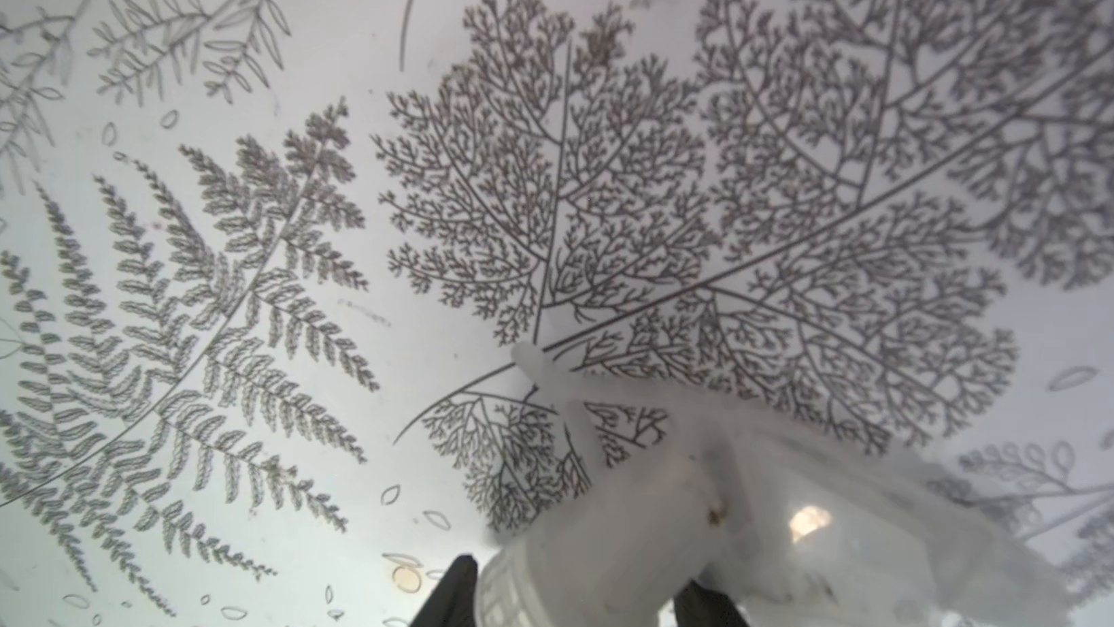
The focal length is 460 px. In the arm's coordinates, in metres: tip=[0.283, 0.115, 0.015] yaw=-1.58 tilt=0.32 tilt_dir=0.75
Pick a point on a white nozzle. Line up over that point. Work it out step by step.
White nozzle: at (618, 544)
Spot straight below the gripper: (574, 580)
Error right in the image ~ 0.010 m
Error up in the image ~ 0.020 m
Image right, in the arm's axes = (cos(yaw), sin(yaw)) = (cos(-1.58), sin(-1.58)) = (-0.009, -1.000)
Image up, in the arm's axes = (-sin(yaw), cos(yaw)) = (1.000, -0.009)
Move = error right * image right + error up * image up = 0.010 * (-0.009, -1.000) + 0.020 * (1.000, -0.009) = (0.020, -0.010) m
New position = tip + move = (0.283, 0.115) + (0.020, -0.010) = (0.303, 0.105) m
Distance to move = sqrt(0.020**2 + (-0.010)**2) = 0.022 m
Lined up before moving (within 0.02 m)? 0.022 >= 0.02, so no
